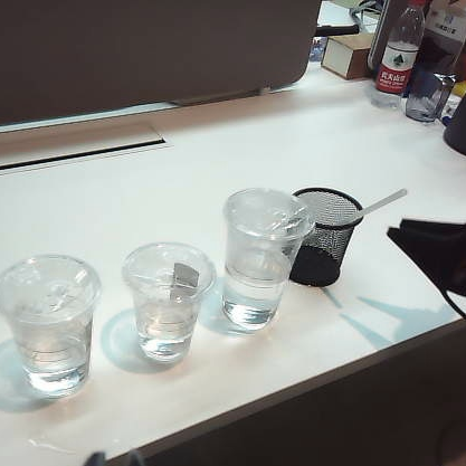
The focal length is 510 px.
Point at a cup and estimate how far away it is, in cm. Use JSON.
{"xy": [46, 295], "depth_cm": 45.6}
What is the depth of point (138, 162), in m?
0.906
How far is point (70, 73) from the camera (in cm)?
94.5
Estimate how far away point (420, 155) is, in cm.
98.0
